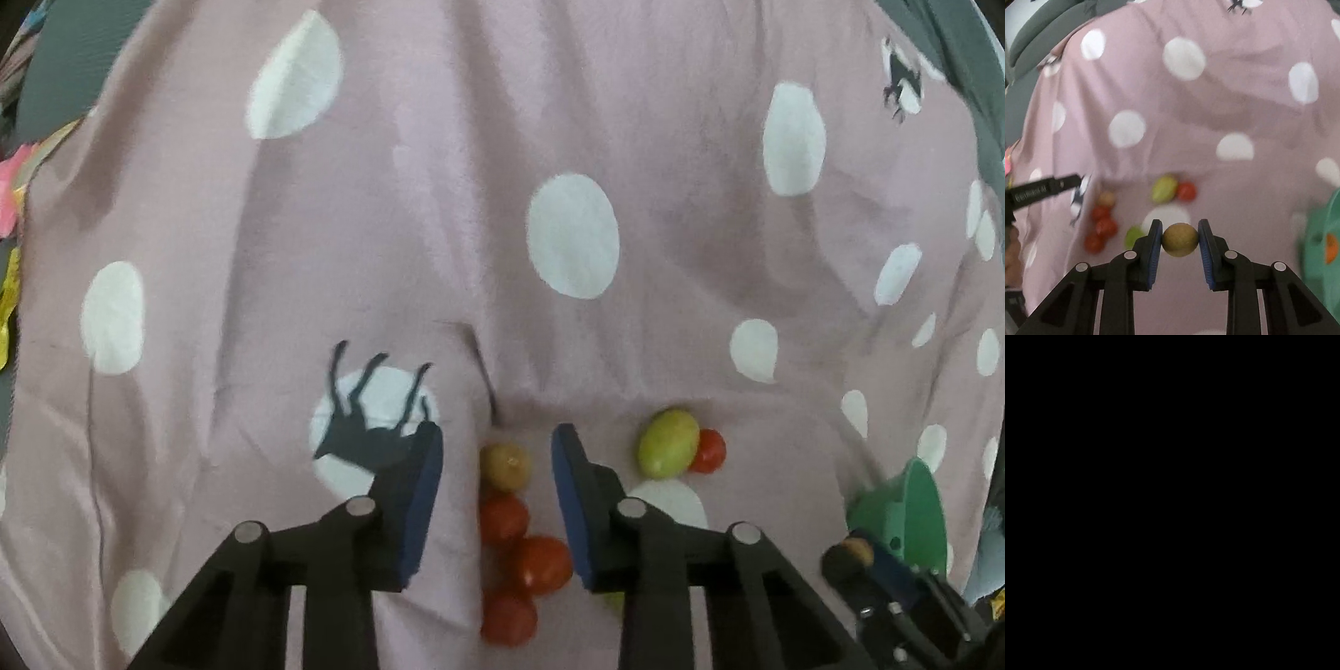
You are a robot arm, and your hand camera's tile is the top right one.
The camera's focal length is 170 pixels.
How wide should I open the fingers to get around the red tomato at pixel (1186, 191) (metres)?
It's about 0.029 metres across.
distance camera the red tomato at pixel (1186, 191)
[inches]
Looks like 9.0 inches.
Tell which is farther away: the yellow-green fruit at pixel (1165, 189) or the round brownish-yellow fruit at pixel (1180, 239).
The farther one is the yellow-green fruit.
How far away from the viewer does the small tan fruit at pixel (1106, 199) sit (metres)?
The small tan fruit at pixel (1106, 199) sits about 0.244 metres away.
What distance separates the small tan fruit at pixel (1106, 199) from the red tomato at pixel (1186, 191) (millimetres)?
About 128 millimetres.
